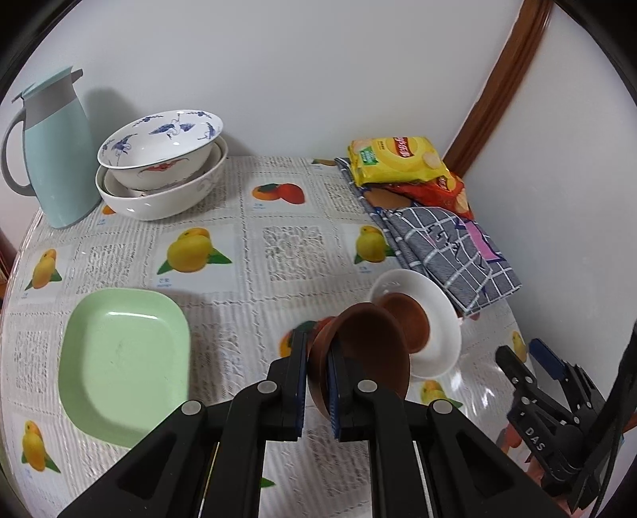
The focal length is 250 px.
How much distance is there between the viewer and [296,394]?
72mm

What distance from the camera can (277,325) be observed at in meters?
0.245

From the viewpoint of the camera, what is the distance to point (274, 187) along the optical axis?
36.5 centimetres

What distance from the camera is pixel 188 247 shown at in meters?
0.258

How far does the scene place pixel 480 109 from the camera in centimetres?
39.7

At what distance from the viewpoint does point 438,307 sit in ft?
0.843

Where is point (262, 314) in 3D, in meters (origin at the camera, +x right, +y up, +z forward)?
(-0.054, -0.038, 0.248)

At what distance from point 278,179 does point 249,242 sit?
0.152 metres

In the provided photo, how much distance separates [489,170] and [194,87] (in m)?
0.678

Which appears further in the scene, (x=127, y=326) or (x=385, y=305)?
(x=385, y=305)

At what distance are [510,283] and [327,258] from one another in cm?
35.0

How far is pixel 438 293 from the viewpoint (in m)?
0.258

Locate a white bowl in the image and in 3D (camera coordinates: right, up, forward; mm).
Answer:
[442,315], at (148, -44, 253)

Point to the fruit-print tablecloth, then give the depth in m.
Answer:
[255,239], 0.296 m

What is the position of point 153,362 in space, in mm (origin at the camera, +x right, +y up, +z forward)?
(-147, -77, 177)

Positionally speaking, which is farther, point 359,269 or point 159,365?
point 359,269

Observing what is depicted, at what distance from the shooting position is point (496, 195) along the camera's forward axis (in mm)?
470

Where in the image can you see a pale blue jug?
(56, 152)

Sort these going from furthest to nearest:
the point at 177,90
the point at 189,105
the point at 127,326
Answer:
the point at 189,105 > the point at 177,90 > the point at 127,326

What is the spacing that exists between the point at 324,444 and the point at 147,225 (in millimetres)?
330
